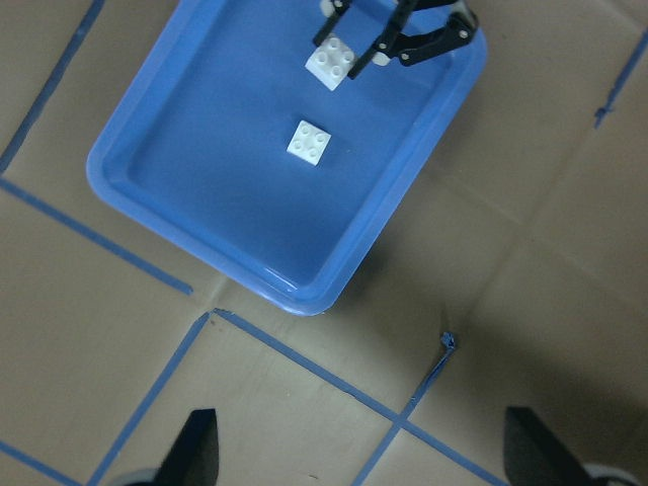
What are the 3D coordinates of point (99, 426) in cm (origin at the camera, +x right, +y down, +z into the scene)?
(-24.9, 20.1, 50.8)

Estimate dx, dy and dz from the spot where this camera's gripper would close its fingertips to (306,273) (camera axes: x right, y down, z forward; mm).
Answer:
(-35, -25, 329)

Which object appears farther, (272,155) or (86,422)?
(86,422)

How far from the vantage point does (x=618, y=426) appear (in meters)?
0.539

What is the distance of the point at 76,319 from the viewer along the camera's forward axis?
1.616ft

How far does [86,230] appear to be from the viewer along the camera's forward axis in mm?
482

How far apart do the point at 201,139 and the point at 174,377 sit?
25.4 centimetres

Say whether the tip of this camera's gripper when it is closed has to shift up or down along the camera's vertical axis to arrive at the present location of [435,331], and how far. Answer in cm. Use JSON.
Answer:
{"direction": "down", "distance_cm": 3.9}

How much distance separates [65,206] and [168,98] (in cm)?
15.6

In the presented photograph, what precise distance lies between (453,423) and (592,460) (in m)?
0.174

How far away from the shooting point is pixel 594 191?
19.79 inches

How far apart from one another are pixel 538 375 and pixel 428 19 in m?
0.398

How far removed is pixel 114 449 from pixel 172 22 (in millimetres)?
444

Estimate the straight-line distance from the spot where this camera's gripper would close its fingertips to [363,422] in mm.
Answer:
389

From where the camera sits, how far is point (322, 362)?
1.672 feet

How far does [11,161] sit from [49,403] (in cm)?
25.7

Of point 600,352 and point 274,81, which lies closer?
point 274,81

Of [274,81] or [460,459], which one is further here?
[460,459]

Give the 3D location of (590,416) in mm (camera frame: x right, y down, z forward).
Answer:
(301, 200, 535)

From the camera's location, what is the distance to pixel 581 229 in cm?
50.7

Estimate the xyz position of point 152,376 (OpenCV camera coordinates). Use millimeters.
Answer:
(-189, 144, 504)

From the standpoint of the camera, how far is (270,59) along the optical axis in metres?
0.463

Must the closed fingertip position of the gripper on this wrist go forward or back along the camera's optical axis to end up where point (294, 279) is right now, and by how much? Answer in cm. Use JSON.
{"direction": "forward", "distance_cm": 32.9}

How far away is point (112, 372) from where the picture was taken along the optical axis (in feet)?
1.645

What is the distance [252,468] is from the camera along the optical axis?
0.522 m
